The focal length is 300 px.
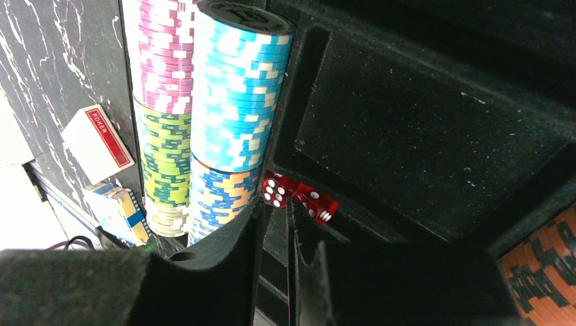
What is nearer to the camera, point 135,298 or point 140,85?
point 135,298

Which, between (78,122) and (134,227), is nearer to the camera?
(78,122)

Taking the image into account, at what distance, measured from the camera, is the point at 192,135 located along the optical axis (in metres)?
0.14

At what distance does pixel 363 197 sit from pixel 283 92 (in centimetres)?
6.5

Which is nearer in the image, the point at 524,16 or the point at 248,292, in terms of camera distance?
the point at 524,16

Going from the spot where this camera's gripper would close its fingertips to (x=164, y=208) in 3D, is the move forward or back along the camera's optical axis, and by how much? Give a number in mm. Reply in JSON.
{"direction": "forward", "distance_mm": 48}

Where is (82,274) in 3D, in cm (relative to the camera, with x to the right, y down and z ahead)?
(-2.3, 1.2, 3.2)

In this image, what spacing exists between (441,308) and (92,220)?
57.5cm

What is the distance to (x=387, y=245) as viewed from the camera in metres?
0.04

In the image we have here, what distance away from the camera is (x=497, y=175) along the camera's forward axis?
4.37 inches

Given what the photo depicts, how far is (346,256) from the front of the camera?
0.117ft

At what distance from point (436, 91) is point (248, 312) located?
111 millimetres

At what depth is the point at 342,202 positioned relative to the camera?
145mm

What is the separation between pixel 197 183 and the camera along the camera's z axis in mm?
154

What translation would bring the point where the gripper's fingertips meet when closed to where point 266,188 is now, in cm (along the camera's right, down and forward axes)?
(-0.4, -0.6, 0.7)

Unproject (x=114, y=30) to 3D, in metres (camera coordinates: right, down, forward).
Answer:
(-0.128, -0.099, 0.213)

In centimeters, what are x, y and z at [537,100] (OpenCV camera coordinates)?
(5.7, -1.5, 6.7)

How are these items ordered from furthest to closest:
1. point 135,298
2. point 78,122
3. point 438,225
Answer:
point 78,122
point 438,225
point 135,298

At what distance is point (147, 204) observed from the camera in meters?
0.20

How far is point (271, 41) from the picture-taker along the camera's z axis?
104mm

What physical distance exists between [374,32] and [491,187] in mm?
80

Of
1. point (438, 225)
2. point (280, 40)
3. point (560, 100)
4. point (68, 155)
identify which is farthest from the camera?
point (68, 155)

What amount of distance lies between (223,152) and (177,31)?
55 millimetres

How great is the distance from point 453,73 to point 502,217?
68mm

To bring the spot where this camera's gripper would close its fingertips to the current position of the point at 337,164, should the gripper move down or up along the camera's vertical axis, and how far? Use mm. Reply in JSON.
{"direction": "up", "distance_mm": 19}

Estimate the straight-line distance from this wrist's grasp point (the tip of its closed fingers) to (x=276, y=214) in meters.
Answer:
0.05

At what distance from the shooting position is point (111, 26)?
0.697 ft
